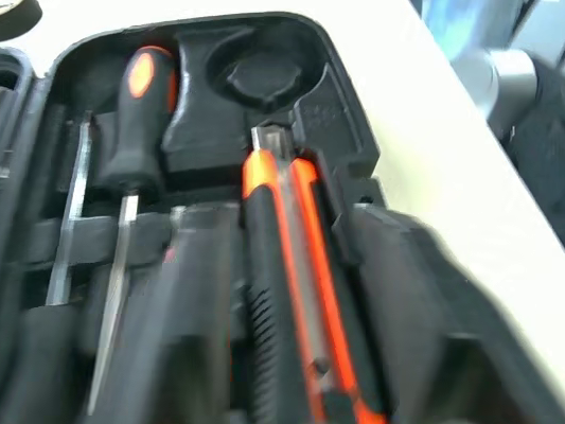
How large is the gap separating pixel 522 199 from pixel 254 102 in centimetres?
13.0

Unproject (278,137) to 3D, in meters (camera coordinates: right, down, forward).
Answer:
(-0.002, -0.032, 0.178)

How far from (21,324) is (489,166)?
0.205m

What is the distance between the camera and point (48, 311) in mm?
139

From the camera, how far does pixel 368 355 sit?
3.54 inches

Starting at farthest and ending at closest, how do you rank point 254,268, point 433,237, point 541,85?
1. point 541,85
2. point 254,268
3. point 433,237

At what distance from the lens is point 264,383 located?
8.3cm

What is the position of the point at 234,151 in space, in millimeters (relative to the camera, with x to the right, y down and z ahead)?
(-20, -26, 177)

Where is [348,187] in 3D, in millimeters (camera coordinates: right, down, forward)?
(24, -9, 154)

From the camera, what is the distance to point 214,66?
20.8 cm

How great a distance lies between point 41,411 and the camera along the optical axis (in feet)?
0.403

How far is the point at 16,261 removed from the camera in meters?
0.147

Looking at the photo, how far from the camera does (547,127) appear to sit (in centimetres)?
33.4

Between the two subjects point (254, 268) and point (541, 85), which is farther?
point (541, 85)

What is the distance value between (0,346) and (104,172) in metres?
0.073

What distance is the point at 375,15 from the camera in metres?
0.267

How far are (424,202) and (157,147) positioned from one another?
0.121 meters

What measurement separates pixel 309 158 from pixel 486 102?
0.291m

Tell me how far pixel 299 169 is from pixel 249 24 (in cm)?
10.1

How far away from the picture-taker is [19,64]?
8.15 inches

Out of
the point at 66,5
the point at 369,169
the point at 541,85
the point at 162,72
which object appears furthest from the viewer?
the point at 541,85

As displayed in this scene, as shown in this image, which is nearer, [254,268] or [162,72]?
[254,268]
